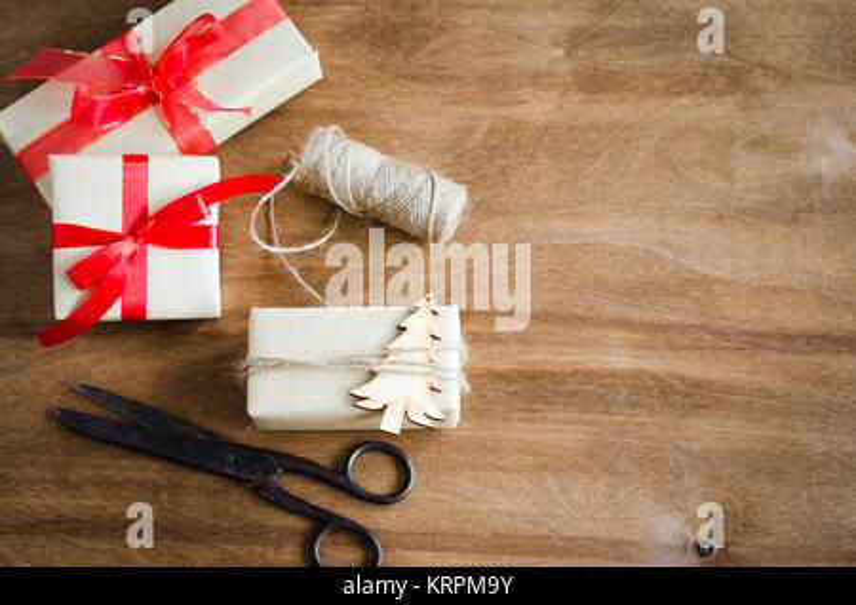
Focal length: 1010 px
Query: ok so the black metal scissors near column 233, row 459 or the ribbed white paper wrapping near column 333, row 381, which is the big one
Result: The black metal scissors
Query: How far do you reckon the red satin bow near column 128, row 244 is from the spool of twine near column 364, row 193?
Result: Roughly 5.5 inches
Query: How long is the red satin bow near column 128, row 244 in actual size?
Result: Roughly 6.5 inches
Query: In the actual world, the black metal scissors near column 233, row 459 is how far from the ribbed white paper wrapping near column 333, row 381?
Result: Roughly 3.1 inches
